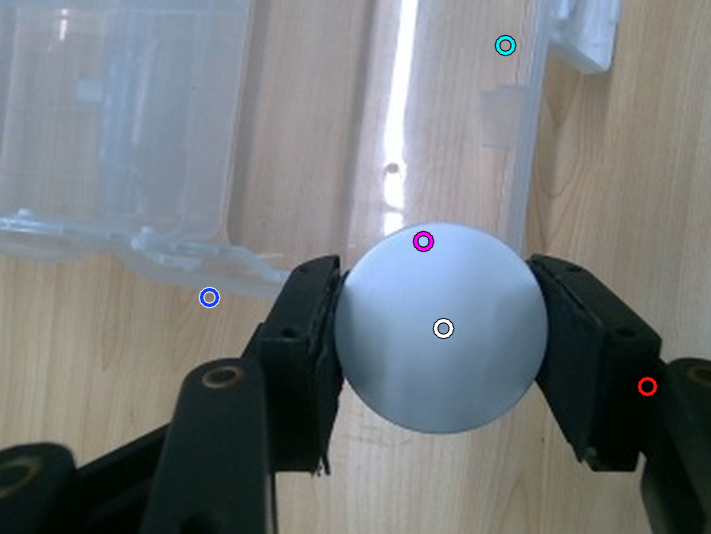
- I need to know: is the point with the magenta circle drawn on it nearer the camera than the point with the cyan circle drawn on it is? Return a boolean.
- True
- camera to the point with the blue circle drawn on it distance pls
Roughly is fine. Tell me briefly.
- Close to 33 centimeters.
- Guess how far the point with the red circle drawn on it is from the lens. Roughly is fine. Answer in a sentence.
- It's about 7 centimeters away.
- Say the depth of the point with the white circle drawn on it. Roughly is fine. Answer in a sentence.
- The camera is 8 centimeters from the point with the white circle drawn on it.
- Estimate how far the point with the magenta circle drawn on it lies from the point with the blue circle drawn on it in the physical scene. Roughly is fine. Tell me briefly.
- Roughly 27 centimeters.
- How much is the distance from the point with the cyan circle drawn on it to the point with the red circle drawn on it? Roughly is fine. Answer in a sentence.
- The distance is about 26 centimeters.
